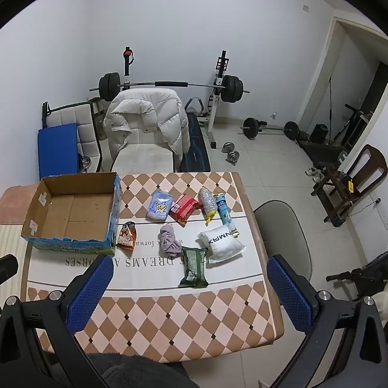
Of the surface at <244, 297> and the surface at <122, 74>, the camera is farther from the surface at <122, 74>.
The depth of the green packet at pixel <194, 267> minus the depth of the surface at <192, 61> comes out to -126.9 cm.
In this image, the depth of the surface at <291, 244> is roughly 52.9 cm.
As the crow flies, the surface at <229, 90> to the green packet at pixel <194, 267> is 184.0 cm.
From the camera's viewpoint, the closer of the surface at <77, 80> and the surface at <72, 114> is the surface at <72, 114>.
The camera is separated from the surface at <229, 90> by 172.3 cm.
